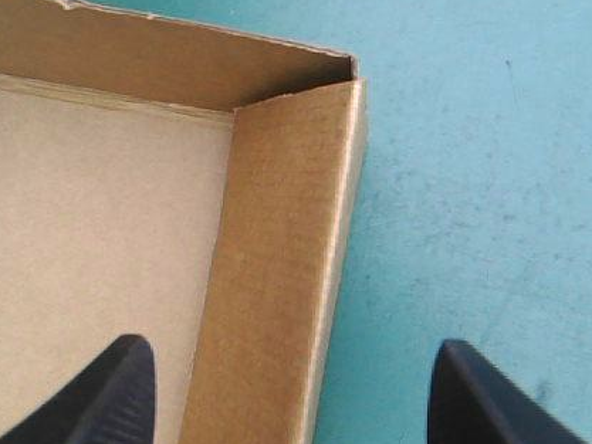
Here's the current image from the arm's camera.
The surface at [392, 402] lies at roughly 0.31 m from the camera.
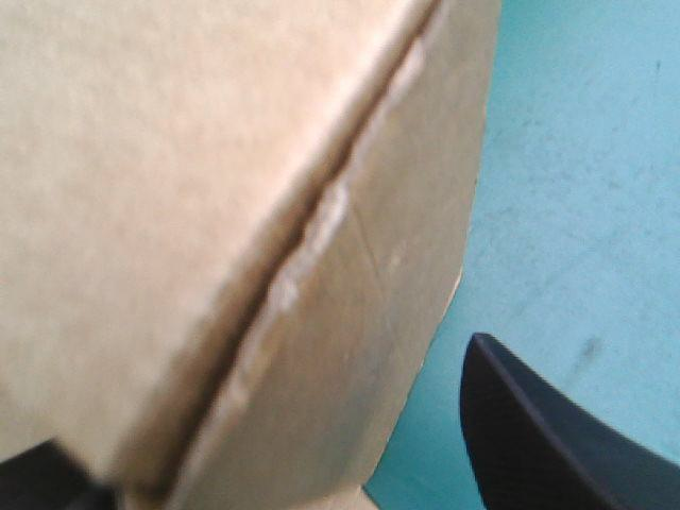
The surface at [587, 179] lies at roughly 0.25 m from the camera.
